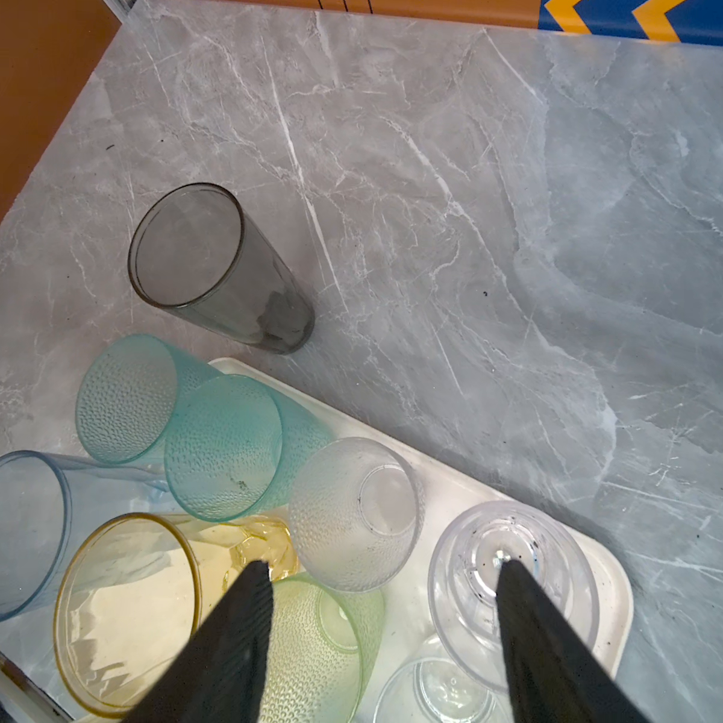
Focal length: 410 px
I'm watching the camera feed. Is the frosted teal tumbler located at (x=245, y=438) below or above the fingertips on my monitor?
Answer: Above
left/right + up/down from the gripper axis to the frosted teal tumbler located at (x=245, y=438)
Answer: Left 8.1 cm / down 6.1 cm
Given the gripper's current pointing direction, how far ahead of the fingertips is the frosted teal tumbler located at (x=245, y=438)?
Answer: 12.7 cm
